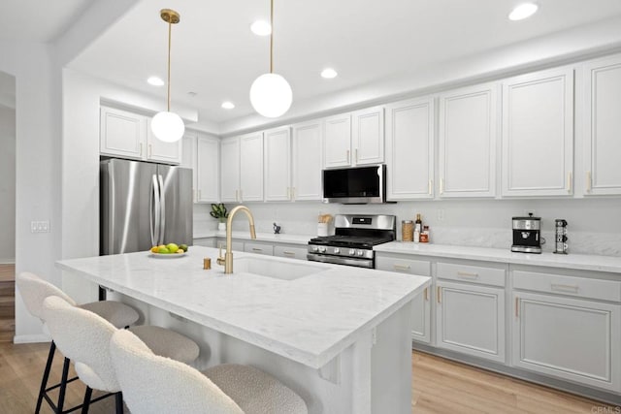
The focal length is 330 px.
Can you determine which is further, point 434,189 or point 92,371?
point 434,189

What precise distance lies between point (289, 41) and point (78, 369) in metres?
2.41

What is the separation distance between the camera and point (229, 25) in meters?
2.30

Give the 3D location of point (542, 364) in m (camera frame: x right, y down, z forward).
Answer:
(1.61, 1.09, 2.29)

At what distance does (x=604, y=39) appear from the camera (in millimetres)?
2254

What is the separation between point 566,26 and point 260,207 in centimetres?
387

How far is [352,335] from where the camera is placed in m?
0.97

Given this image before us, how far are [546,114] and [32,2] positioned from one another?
12.8ft

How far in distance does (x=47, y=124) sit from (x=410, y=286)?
3.57 m

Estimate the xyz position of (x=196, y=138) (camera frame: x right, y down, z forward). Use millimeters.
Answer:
(-1625, -982, 4699)

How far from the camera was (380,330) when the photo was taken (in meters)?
1.34

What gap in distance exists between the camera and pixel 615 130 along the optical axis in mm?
2291

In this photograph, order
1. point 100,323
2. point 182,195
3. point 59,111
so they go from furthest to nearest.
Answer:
point 182,195, point 59,111, point 100,323

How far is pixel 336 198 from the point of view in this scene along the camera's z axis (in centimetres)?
370

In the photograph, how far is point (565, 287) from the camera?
2.20 metres

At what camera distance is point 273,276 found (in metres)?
2.11

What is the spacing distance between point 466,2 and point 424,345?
2.62 metres

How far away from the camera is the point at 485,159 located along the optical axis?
2814mm

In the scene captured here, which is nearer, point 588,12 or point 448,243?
point 588,12

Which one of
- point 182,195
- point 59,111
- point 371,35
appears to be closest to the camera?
point 371,35

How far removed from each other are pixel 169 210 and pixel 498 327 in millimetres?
3258

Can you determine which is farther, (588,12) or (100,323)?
(588,12)

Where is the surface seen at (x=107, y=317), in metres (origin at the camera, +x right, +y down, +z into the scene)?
(-1.13, 0.62, 1.83)
